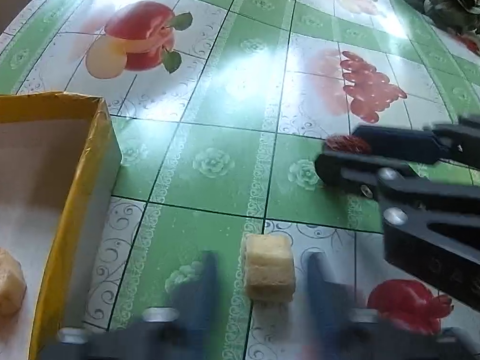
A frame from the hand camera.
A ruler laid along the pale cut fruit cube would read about 2.7 centimetres.
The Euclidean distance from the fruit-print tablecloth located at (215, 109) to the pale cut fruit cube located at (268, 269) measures 11.6 centimetres.
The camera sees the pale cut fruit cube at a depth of 10.6 centimetres.
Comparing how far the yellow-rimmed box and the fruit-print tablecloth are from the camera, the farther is the fruit-print tablecloth.
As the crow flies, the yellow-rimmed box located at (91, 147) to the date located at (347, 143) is 12.7 centimetres.
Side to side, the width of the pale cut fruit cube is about 1.9 centimetres.
